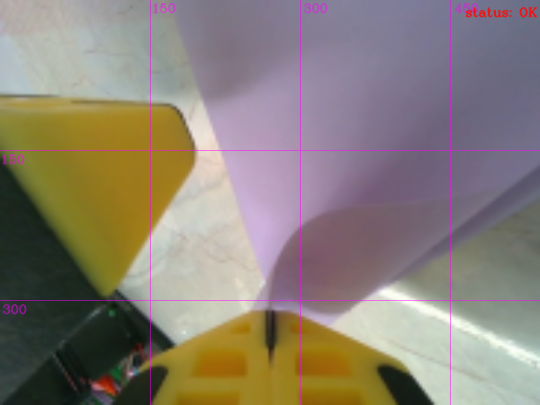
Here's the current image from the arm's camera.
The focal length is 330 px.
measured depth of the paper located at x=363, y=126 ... 8.2 centimeters
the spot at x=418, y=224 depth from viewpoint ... 8.2 centimeters
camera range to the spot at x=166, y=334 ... 32.0 centimeters
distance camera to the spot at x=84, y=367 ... 33.1 centimeters
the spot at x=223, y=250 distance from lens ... 16.0 centimeters
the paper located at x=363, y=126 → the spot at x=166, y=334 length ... 30.5 centimeters
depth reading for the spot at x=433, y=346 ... 9.7 centimeters
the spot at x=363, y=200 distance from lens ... 9.1 centimeters
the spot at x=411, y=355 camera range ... 10.5 centimeters
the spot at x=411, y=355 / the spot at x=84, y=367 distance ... 34.3 centimeters
